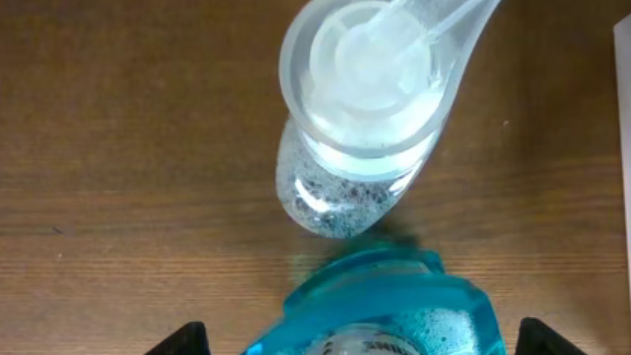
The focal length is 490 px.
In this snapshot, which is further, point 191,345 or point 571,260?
point 571,260

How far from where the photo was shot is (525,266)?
0.244m

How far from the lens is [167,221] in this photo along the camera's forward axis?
0.269m

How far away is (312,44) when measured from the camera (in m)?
0.095

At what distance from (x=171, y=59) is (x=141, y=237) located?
0.318 ft

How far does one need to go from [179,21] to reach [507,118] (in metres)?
0.184

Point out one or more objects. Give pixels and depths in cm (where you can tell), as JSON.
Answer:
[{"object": "clear pump bottle", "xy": [353, 127]}, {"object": "dark wooden worktop", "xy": [35, 127], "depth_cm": 28.1}]

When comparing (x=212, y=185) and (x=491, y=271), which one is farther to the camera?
(x=212, y=185)

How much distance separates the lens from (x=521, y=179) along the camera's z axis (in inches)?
9.70

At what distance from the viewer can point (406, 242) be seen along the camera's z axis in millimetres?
253

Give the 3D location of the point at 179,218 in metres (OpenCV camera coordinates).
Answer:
(-0.071, 0.022, 0.269)

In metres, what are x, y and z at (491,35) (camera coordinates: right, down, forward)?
(0.093, -0.076, 0.252)

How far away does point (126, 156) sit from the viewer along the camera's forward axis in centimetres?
27.4

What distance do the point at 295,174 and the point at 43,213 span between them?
18.5cm

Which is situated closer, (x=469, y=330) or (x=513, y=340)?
(x=469, y=330)

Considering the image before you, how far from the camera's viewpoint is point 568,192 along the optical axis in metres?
0.243

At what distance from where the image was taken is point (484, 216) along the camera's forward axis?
248 millimetres

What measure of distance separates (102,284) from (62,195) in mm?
52
